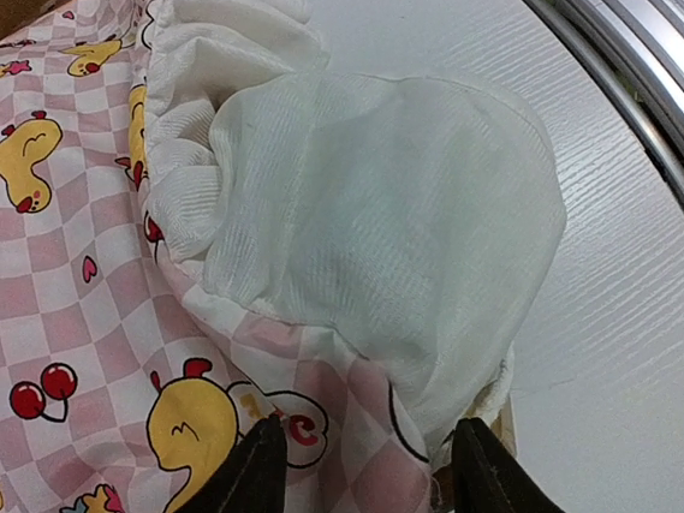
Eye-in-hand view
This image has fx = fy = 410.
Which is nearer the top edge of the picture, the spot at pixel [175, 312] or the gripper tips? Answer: the spot at pixel [175, 312]
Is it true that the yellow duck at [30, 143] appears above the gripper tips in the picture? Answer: yes
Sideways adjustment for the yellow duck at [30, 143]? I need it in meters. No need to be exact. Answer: left 0.14 m
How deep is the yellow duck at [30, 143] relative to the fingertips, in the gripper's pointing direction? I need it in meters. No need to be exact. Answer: 0.06 m
